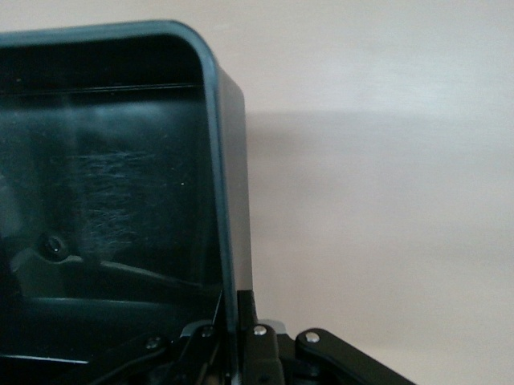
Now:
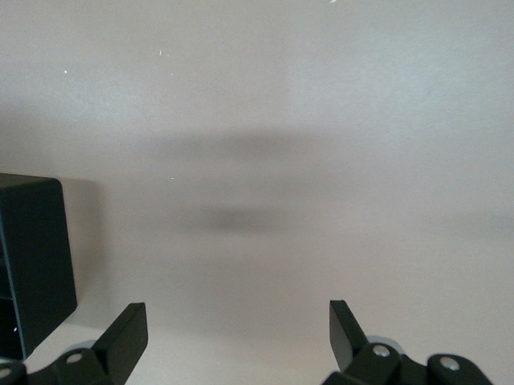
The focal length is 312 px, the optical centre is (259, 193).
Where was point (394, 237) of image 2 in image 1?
[477, 262]
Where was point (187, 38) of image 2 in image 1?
[255, 12]
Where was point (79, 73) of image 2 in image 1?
hidden
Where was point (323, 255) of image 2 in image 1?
[392, 279]
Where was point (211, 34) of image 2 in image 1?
[287, 10]
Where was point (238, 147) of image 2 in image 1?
[306, 151]
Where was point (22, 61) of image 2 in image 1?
[21, 20]
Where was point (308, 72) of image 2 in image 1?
[403, 67]
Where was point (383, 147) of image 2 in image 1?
[478, 160]
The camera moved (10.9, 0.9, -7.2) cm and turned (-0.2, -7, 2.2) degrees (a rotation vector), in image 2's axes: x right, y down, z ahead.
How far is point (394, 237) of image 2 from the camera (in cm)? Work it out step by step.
Match in image 1: (477, 262)
Lens distortion: small
Without the rotation = (477, 262) rotated by (0.2, 7, -2.2) degrees = (542, 258)
Shift in x = 542 - 394 = 148 px
Pixels from centre = 542 - 259 = 283 px
Depth = (focal length × move right - pixels from centre × move ahead) / shift = (312 × 10.9 - 283 × (-7.2)) / 148 = (3400.8 - (-2037.6)) / 148 = 5438.4 / 148 = 36.7 cm
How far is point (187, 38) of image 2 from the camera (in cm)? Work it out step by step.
Match in image 1: (255, 12)
Lens distortion: small
Without the rotation = (255, 12) rotated by (0.2, 7, -2.2) degrees = (286, 9)
Shift in x = 286 - 187 = 99 px
Pixels from centre = 286 - 259 = 27 px
Depth = (focal length × move right - pixels from centre × move ahead) / shift = (312 × 10.9 - 27 × (-7.2)) / 99 = (3400.8 - (-194.4)) / 99 = 3595.2 / 99 = 36.3 cm
